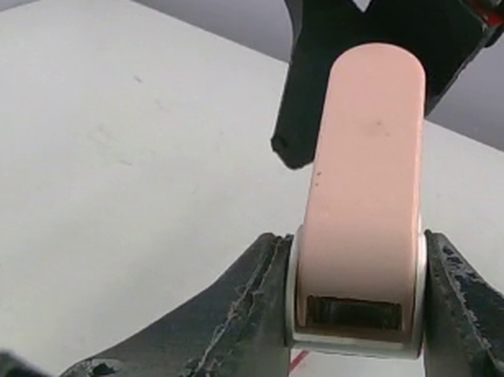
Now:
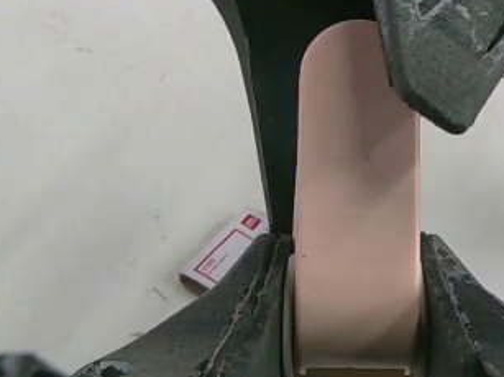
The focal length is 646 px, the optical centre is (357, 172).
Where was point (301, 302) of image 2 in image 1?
moved
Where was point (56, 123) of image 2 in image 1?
[97, 227]
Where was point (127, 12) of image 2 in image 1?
[166, 131]
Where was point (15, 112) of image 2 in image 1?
[60, 214]
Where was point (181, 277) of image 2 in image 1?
hidden
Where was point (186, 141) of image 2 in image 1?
[214, 249]
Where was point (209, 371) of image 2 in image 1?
on the gripper
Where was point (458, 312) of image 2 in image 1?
on the gripper
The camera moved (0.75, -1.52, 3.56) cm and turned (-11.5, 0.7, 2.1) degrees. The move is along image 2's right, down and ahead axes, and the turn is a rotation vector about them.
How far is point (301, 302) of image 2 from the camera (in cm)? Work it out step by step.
Match in image 1: it moved, so can't triangulate
Estimated depth ≈ 11.1 cm
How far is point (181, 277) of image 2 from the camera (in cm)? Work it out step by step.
Match in image 1: hidden, so can't triangulate
Estimated depth ≈ 37.9 cm
